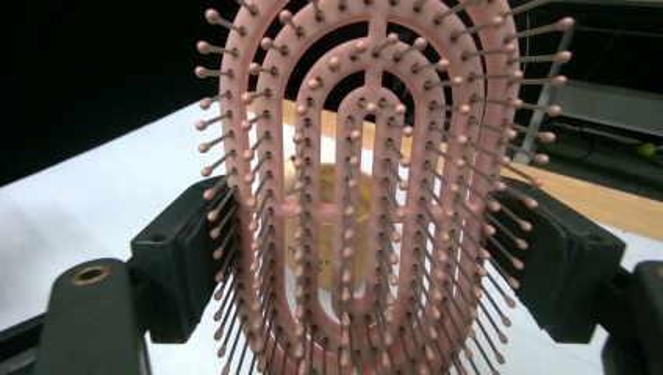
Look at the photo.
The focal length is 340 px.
Q1. Okay, point (565, 110) versus point (593, 135): which one's closer to the camera?
A1. point (565, 110)

Q2. At what distance from the camera does point (83, 132) appear (m)? Digits only.
A2. 1.01

Q3. I'm checking: point (130, 196) further than 0.25 m from the camera? (yes/no)
A3. Yes

Q4. Give the depth of point (66, 39) relative to the camera. I need it in m. Digits only.
A4. 0.91

